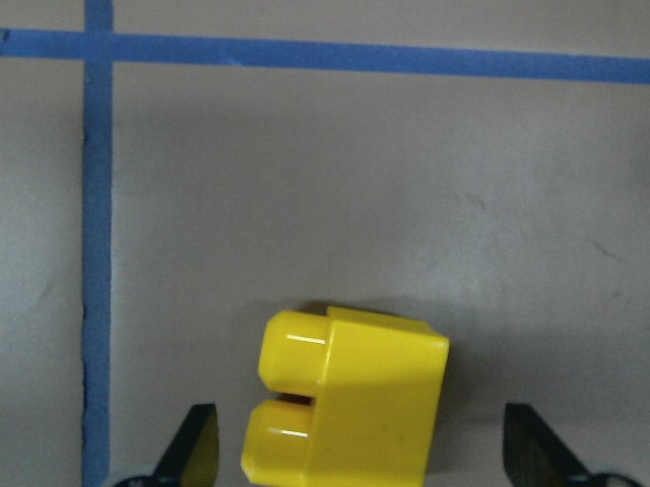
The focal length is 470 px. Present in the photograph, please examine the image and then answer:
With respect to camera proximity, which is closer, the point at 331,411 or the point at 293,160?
the point at 331,411

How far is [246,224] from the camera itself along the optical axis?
17.2 centimetres

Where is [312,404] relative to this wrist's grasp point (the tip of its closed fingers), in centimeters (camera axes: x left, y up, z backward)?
(1.8, 0.3, -0.1)

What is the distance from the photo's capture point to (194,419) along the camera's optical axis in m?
0.14

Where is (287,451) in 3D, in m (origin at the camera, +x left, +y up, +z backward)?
(0.013, -0.068, -0.152)

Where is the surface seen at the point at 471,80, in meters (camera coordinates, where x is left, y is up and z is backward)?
(-0.053, 0.061, -0.175)

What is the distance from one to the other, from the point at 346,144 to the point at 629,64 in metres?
0.11

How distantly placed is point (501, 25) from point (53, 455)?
22.9 cm

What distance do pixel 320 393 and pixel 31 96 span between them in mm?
144

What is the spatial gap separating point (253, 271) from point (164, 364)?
0.05 metres

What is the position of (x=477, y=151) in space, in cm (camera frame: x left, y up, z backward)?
(-5.6, 3.4, -17.7)

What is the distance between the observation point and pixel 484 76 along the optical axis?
0.18 m

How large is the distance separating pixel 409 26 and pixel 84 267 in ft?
0.48

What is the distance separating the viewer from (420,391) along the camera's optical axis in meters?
0.15

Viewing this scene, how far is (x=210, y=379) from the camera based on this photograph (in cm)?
17.4

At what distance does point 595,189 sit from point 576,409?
8.6cm

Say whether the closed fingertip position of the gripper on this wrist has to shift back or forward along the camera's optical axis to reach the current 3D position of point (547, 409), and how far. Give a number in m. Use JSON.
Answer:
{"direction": "forward", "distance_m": 0.022}

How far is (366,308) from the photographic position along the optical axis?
0.18 metres

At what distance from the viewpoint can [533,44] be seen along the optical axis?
17.7cm

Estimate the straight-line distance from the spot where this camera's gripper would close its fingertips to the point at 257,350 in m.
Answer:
0.04

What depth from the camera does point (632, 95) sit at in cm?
18.0

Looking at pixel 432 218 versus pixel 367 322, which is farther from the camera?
pixel 432 218

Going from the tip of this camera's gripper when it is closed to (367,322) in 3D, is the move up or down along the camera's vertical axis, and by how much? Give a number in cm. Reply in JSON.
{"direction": "up", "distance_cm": 3.2}

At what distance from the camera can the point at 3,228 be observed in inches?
6.56
